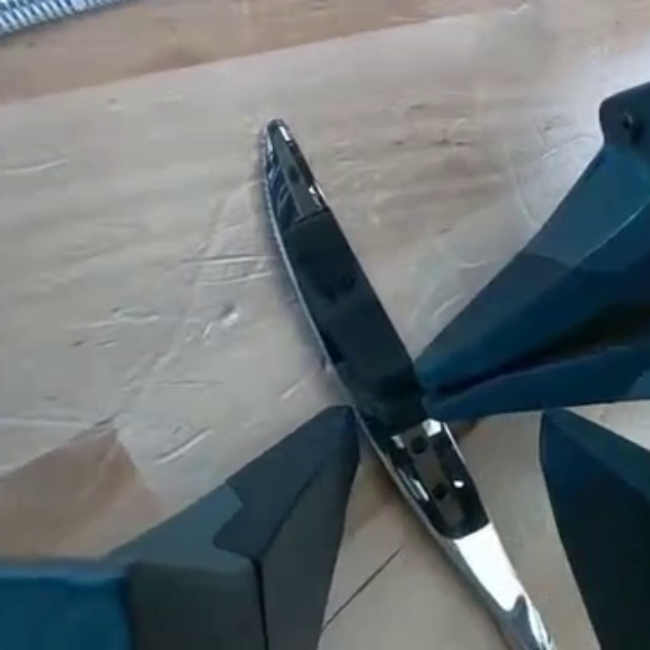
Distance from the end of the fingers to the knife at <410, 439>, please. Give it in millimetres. 8
